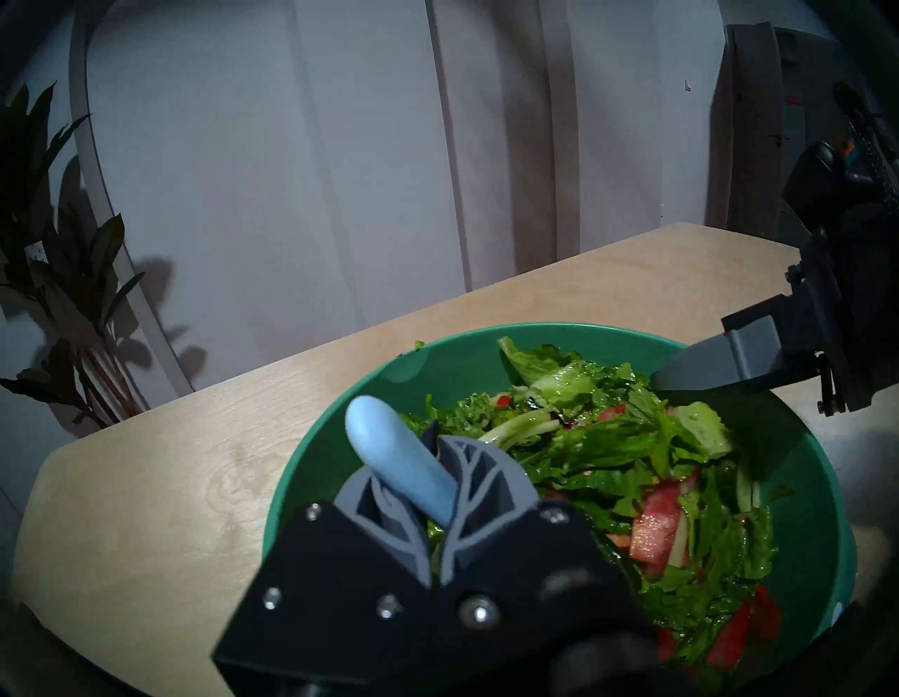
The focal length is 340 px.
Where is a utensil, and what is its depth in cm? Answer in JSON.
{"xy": [404, 455], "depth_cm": 9.2}
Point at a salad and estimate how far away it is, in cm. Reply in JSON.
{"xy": [647, 467], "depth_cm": 13.8}
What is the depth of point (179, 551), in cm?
19.7
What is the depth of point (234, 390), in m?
0.370
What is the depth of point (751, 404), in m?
0.145
